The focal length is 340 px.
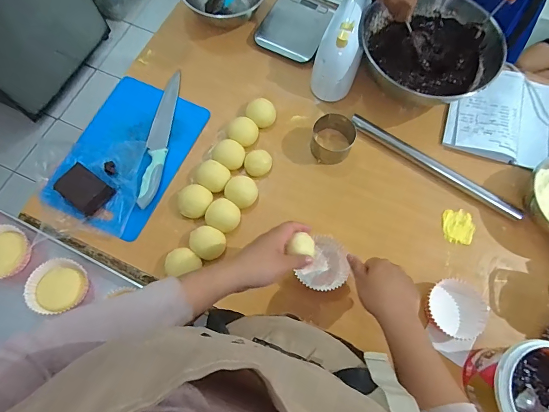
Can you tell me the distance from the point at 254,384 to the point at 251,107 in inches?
22.96

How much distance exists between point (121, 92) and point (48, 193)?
24.0 cm

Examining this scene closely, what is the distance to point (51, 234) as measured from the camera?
23.36 inches

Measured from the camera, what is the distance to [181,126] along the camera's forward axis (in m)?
0.677

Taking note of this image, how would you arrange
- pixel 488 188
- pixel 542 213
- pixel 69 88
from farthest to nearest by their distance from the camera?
1. pixel 69 88
2. pixel 488 188
3. pixel 542 213

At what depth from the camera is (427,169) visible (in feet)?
2.174

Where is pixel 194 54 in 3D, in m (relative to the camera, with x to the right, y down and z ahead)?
(-0.171, -0.325, 0.741)

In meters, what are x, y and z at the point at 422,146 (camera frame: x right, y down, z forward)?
(0.298, -0.121, 0.690)

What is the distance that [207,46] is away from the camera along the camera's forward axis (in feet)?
2.461

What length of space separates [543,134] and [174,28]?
0.796 m

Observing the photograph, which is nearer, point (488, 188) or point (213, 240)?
point (213, 240)

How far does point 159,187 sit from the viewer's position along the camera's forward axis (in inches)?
24.82

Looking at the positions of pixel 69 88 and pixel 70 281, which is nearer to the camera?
pixel 70 281

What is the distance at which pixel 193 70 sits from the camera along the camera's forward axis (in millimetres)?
729

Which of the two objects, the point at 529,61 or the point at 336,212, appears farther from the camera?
the point at 529,61

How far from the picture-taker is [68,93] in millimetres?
1527

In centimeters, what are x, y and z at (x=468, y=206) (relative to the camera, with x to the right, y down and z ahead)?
(36.6, 0.0, 64.2)

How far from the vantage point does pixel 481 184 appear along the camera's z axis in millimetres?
655

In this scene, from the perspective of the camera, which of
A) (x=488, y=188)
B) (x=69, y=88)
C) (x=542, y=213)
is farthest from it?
(x=69, y=88)

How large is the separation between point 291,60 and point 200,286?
0.547m

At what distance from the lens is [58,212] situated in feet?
1.973

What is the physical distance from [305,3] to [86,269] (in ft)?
2.376

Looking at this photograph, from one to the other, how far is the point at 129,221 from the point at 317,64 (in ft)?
1.507
